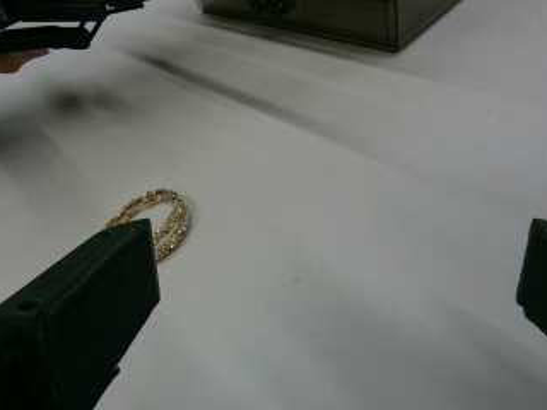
Verify: point <335, 108> has smaller depth from the camera than point <411, 385>.
no
Nearer to camera: point <323, 298>, or point <70, 197>?
point <323, 298>
How far from the camera would you say point <440, 270> is?
approximately 5.2 in
From the camera's point of view, is point <395, 311> more than 10 in away?
no
What depth would a depth sensor at the camera report for point <240, 388>?
approximately 4.9 in
What is the Euclidean distance between point <70, 197> and point <411, 385>?
approximately 8.2 in
